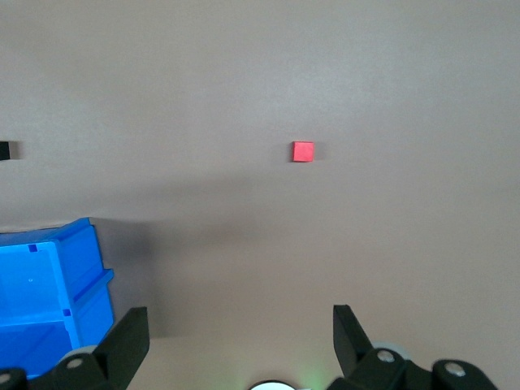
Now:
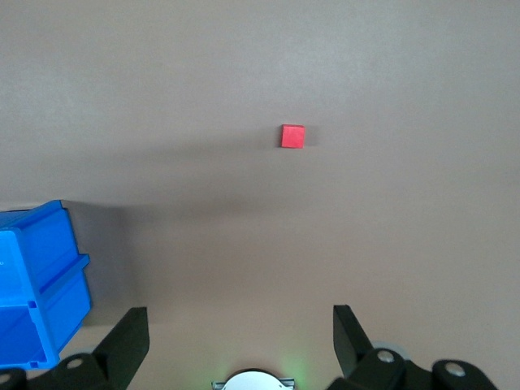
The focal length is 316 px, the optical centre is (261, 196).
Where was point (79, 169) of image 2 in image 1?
[107, 188]
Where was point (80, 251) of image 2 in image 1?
[105, 266]
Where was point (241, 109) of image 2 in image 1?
[255, 129]
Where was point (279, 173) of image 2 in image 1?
[292, 186]
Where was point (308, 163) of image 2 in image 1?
[317, 176]
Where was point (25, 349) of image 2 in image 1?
[55, 361]
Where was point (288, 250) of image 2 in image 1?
[302, 259]
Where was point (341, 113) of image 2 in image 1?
[345, 129]
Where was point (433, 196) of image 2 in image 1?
[434, 202]
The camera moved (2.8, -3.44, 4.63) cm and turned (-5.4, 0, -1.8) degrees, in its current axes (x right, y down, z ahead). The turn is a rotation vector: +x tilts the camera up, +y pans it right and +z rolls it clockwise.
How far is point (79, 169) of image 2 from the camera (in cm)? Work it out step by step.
Same point in image 1: (107, 188)
Lens distortion: small
Without the rotation = (107, 188) rotated by (5.4, 0, 1.8) degrees = (107, 153)
Disparity in x = 107 - 79 = 28 px
Pixels from centre = 107 - 261 = -154 px
Depth = (focal length · move right - pixels from centre · move ahead) / disparity = (316 · 2.8 - (-154) · 4.63) / 28 = (884.8 - (-713.02)) / 28 = 1597.82 / 28 = 57.1 cm
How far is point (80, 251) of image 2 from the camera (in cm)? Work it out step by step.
Same point in image 1: (105, 266)
Lens distortion: small
Without the rotation = (105, 266) rotated by (5.4, 0, 1.8) degrees = (106, 230)
Disparity in x = 106 - 80 = 26 px
Pixels from centre = 106 - 261 = -155 px
Depth = (focal length · move right - pixels from centre · move ahead) / disparity = (316 · 2.8 - (-155) · 4.63) / 26 = (884.8 - (-717.65)) / 26 = 1602.45 / 26 = 61.6 cm
